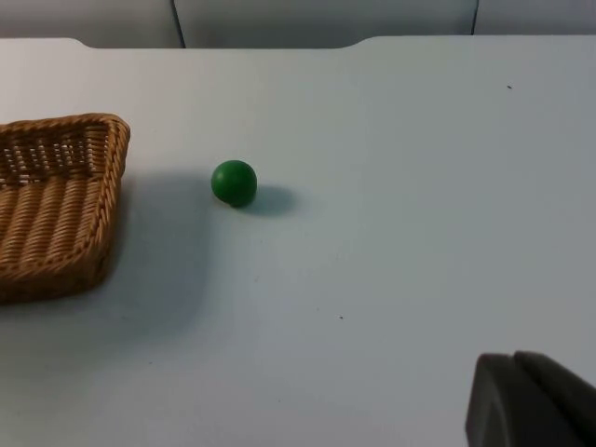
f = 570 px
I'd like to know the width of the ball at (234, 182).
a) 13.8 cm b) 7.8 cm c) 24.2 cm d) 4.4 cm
d)
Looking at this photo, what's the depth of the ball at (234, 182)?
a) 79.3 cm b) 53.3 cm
b)
